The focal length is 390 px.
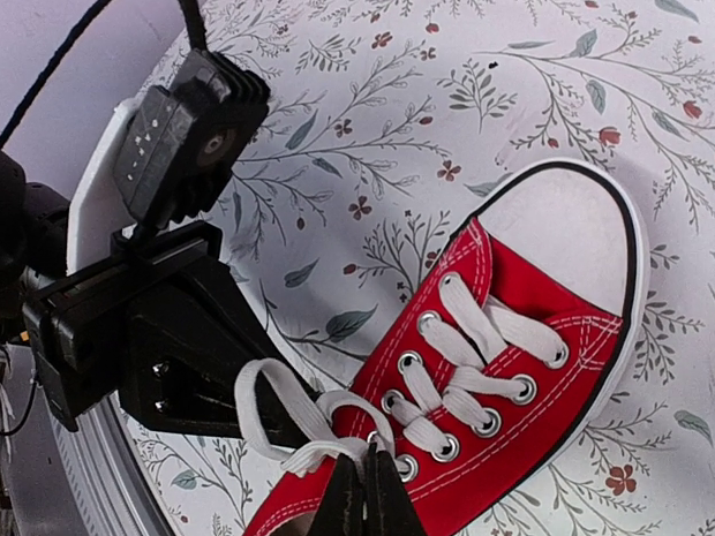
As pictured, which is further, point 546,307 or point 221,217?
point 221,217

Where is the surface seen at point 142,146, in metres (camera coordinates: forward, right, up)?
(0.096, -0.061, 0.034)

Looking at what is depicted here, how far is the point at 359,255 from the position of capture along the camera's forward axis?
214 mm

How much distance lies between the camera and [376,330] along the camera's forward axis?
0.649ft

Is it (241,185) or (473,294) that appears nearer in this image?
(473,294)

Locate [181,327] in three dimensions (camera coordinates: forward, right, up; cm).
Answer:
(12.1, -5.8, -2.0)

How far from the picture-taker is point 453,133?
0.205 m

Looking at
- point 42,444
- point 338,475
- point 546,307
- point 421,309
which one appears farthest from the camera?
point 42,444

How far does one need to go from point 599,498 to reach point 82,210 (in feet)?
0.749

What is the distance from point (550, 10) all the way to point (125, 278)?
0.272 m

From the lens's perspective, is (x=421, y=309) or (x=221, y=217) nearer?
(x=421, y=309)

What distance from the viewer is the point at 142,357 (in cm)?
12.2

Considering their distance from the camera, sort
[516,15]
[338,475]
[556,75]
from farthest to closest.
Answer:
1. [516,15]
2. [556,75]
3. [338,475]

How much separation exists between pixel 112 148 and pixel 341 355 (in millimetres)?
148

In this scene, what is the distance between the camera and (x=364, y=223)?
218 mm

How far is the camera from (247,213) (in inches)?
10.60

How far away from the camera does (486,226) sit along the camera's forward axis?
13.9 cm

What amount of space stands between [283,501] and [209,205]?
118 millimetres

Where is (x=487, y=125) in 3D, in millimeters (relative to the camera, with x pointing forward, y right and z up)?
(196, 70, 77)

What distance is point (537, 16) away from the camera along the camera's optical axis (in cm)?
19.5

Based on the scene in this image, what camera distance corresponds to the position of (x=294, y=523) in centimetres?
13.1

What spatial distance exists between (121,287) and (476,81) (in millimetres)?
209

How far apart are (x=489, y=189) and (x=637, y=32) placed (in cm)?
14.0
